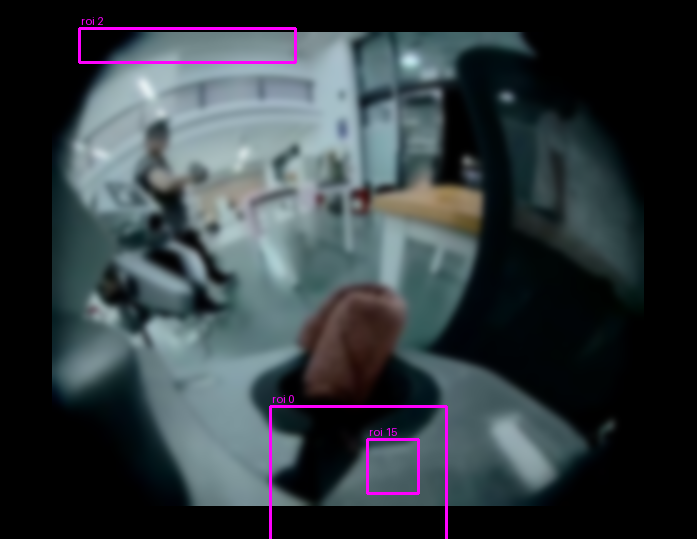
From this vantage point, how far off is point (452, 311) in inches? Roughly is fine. 33 inches
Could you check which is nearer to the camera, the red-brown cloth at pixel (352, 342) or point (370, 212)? the red-brown cloth at pixel (352, 342)
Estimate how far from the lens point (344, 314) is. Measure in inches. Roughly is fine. 3 inches
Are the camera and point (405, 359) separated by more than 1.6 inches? yep
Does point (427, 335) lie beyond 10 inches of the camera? yep
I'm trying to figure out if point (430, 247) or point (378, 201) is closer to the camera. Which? point (378, 201)
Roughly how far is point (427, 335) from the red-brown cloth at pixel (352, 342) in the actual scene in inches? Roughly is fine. 34 inches
